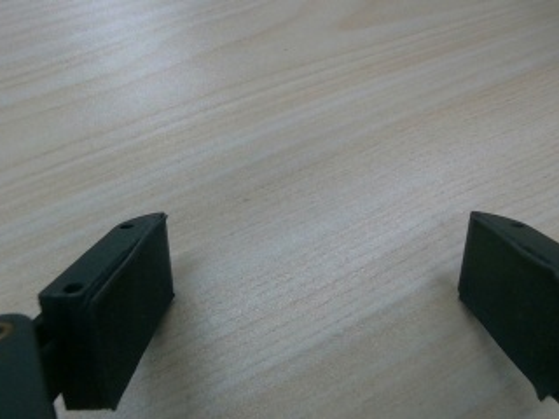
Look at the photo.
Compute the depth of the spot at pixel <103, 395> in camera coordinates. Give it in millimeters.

Roughly 65 mm.

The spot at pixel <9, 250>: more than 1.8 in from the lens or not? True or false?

True.

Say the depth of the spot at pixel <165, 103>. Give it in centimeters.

13.8 cm.

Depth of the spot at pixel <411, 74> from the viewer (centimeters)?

Its depth is about 14.5 cm.

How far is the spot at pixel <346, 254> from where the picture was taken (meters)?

The spot at pixel <346, 254> sits about 0.110 m away.

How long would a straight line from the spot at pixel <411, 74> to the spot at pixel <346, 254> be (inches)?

Around 3.2 in.

